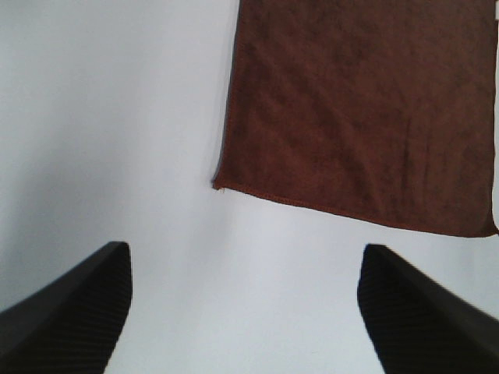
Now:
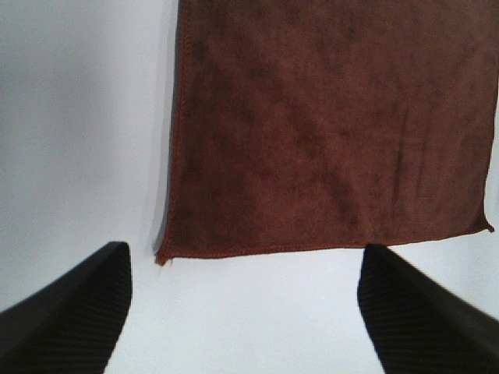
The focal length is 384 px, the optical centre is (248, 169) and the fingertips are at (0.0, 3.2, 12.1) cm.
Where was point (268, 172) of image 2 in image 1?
[296, 142]
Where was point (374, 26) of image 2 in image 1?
[378, 51]
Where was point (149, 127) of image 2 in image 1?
[213, 93]
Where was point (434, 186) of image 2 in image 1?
[440, 186]
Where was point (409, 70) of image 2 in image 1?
[410, 87]
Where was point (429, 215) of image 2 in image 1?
[438, 210]
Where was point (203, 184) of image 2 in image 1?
[248, 140]
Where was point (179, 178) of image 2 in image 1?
[232, 131]
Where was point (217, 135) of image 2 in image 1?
[259, 107]
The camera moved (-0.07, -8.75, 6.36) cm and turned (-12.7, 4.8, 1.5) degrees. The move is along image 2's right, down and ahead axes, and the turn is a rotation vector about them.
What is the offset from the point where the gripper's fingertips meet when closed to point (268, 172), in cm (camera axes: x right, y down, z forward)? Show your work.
In image 1: (296, 142)
Lens distortion: small
Without the rotation = (296, 142) rotated by (12.7, -4.8, -1.5) degrees = (263, 53)
Shift in y = 53 - 172 = -119 px
Pixels from centre = 53 - 169 = -116 px
Depth = (focal length * move down - pixels from centre * move ahead) / shift = (384 * (-8.75) - (-116) * 6.36) / (-119) = (-3360 - (-737.76)) / (-119) = -2622.24 / (-119) = 22.0 cm
Right of the camera = (x - centre x) * depth / focal length = (268 - 248) * 22.0 / 384 = 1.1 cm
Down from the camera = (y - centre y) * depth / focal length = (172 - 169) * 22.0 / 384 = 0.2 cm
From the fingertips = (right, down, depth) - fingertips = (1.1, 0.2, 22.0) - (0.0, 3.2, 12.1) = (1.1, -3.0, 9.9) cm
If I closed now, would that point be between the fingertips? no
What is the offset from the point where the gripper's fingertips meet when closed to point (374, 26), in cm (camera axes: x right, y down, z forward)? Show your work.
In image 1: (378, 51)
Lens distortion: small
Without the rotation = (378, 51) rotated by (12.7, -4.8, -1.5) degrees = (350, -50)
Shift in y = -50 - 26 = -76 px
Pixels from centre = -50 - 169 = -219 px
Depth = (focal length * move down - pixels from centre * move ahead) / shift = (384 * (-8.75) - (-219) * 6.36) / (-76) = (-3360 - (-1392.84)) / (-76) = -1967.16 / (-76) = 25.9 cm
Right of the camera = (x - centre x) * depth / focal length = (374 - 248) * 25.9 / 384 = 8.5 cm
Down from the camera = (y - centre y) * depth / focal length = (26 - 169) * 25.9 / 384 = -9.6 cm
From the fingertips = (right, down, depth) - fingertips = (8.5, -9.6, 25.9) - (0.0, 3.2, 12.1) = (8.5, -12.8, 13.8) cm
If I closed now, would that point be between the fingertips? no
